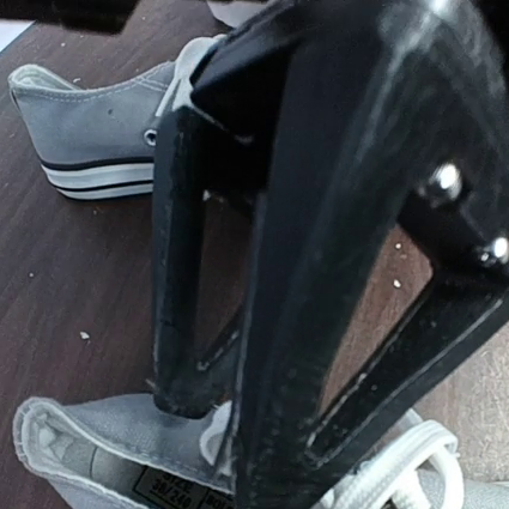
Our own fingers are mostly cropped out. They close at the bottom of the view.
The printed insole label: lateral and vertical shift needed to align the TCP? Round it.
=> The horizontal and vertical correction to target the printed insole label is 4 cm left and 2 cm down.
